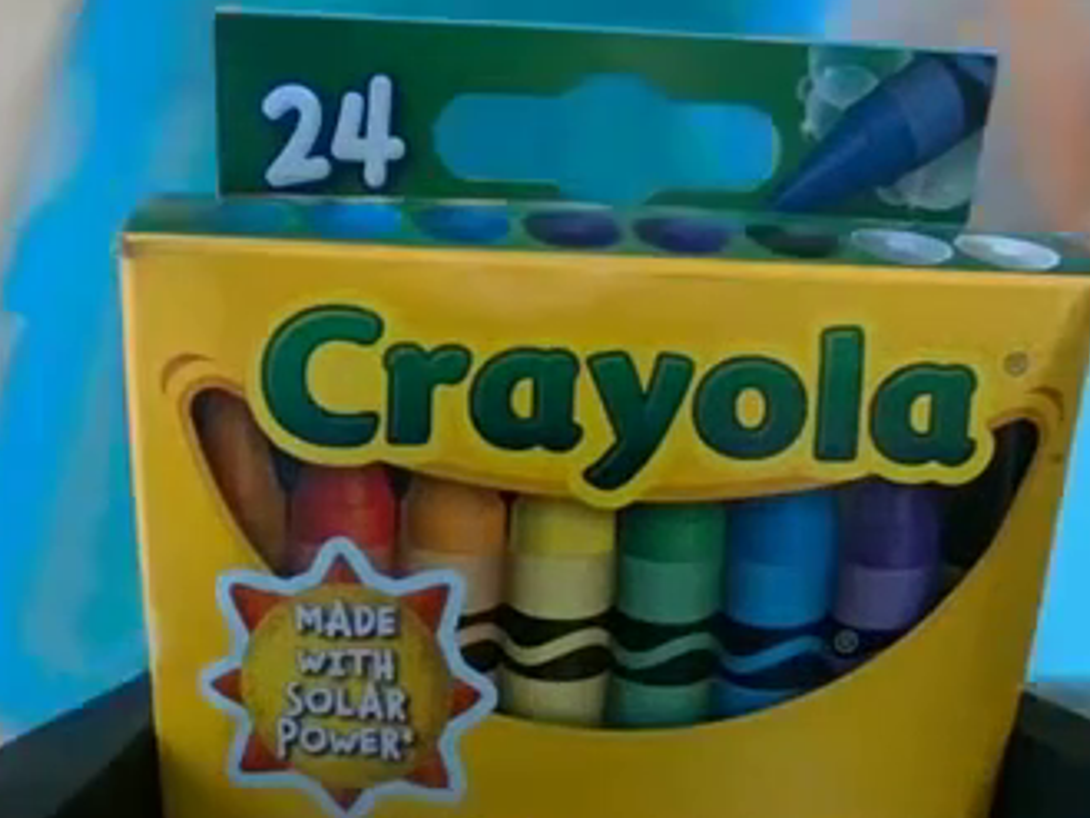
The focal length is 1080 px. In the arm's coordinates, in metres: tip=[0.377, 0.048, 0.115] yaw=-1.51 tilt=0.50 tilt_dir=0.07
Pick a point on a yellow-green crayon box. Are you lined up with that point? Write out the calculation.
Yellow-green crayon box: at (598, 581)
Going straight down, the gripper lands at: (587, 707)
Offset right in the picture ≈ -0.002 m
Offset up in the picture ≈ 0.009 m
Picture right, in the arm's axes = (cos(yaw), sin(yaw)) = (cos(-1.51), sin(-1.51)) = (0.061, -0.998)
Picture up, in the arm's axes = (-sin(yaw), cos(yaw)) = (0.998, 0.061)
Move = offset right × picture right + offset up × picture up = -0.002 × (0.061, -0.998) + 0.009 × (0.998, 0.061) = (0.009, 0.003) m
Goal = tip + move = (0.377, 0.048) + (0.009, 0.003) = (0.386, 0.051) m
Length of the move = √(0.009² + 0.003²) = 0.009 m
Lined up (within 0.02 m)? 0.009 < 0.02, so yes
